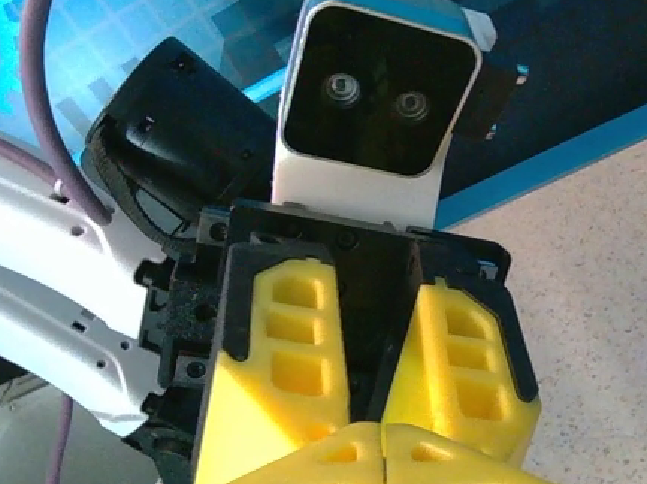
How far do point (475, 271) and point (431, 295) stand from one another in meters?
0.03

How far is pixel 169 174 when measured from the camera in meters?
0.23

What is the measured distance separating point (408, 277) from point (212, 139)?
107mm

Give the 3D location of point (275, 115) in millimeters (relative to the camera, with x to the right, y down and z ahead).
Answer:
(-50, -136, 637)

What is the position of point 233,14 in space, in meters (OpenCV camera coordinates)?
(-0.088, -0.225, 0.584)

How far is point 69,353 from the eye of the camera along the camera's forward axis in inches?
14.57

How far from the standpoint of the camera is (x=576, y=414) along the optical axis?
15.34 inches

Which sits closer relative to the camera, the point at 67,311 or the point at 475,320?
the point at 475,320

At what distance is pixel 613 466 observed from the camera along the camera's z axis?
1.148 ft

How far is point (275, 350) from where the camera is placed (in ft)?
0.38

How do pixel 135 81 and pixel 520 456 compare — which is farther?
pixel 135 81

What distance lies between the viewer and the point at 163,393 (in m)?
0.38

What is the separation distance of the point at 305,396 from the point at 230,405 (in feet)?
0.04

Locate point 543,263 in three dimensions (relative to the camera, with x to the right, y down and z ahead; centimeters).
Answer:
(19.8, 2.0, 51.3)

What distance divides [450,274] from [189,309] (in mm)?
76

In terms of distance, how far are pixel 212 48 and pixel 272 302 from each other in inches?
20.83

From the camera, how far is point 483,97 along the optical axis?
0.15 metres

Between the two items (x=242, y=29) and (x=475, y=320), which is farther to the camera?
(x=242, y=29)

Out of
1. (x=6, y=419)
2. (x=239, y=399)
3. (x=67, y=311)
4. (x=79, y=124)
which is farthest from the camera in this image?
(x=6, y=419)

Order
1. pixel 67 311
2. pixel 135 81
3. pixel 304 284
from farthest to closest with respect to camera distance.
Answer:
pixel 67 311 → pixel 135 81 → pixel 304 284

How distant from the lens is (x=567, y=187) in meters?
0.57

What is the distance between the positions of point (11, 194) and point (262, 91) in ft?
1.20

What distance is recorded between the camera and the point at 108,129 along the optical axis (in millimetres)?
224
